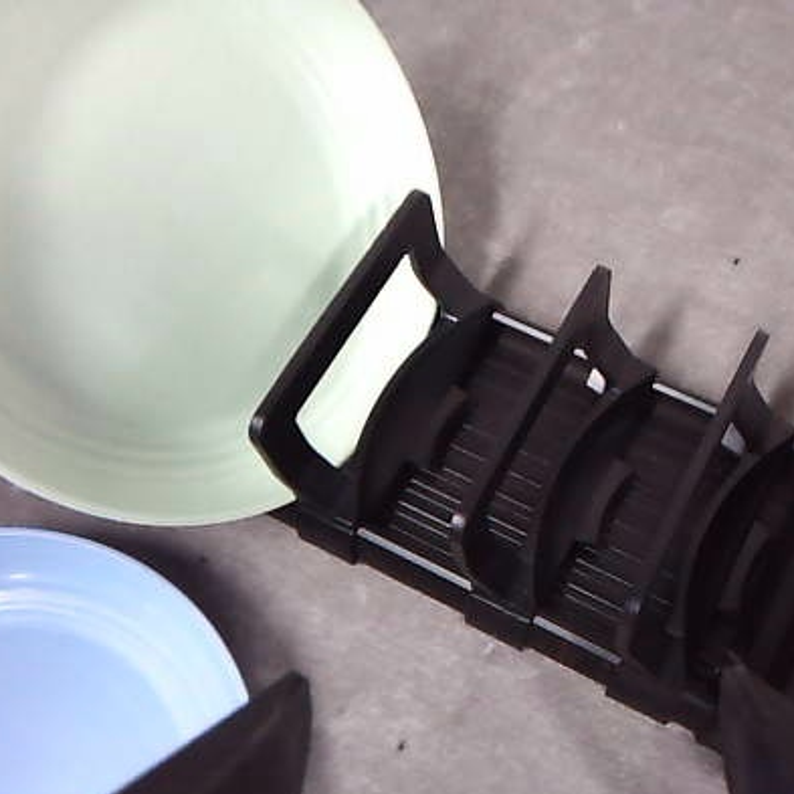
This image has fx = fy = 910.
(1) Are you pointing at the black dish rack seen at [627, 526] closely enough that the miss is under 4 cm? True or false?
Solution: false
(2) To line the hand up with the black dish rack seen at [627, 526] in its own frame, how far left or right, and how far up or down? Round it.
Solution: right by 4 cm / down by 6 cm
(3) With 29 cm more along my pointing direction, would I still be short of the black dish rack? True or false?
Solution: false
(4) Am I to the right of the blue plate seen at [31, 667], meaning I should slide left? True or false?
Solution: true
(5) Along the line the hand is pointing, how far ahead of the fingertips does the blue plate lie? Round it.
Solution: 17 cm
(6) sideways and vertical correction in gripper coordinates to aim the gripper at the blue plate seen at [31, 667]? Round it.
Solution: left by 17 cm / down by 10 cm
